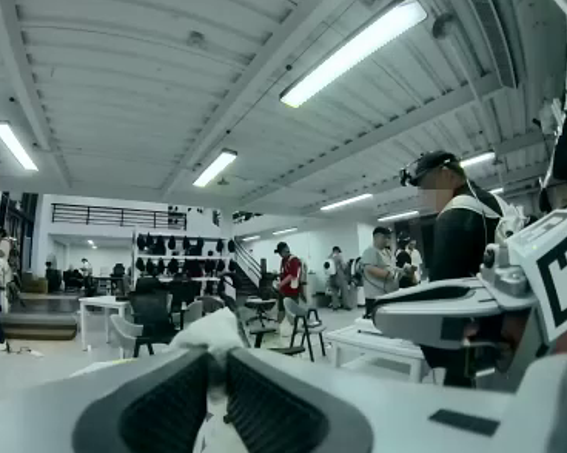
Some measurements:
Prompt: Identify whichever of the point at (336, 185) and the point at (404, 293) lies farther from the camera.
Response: point at (336, 185)

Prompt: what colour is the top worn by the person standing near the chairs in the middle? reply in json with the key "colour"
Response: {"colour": "red"}

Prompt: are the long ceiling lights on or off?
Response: switched on

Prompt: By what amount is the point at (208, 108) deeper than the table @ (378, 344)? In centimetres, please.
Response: 103

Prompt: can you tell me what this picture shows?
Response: a wrist or gripper camera view of a big indoor workspace with people standing around, some wearing caps, plus white tables, chairs, racks of dark items and a gripper's dark jaws holding something pale up front.

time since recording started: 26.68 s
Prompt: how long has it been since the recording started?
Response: 26.68 s

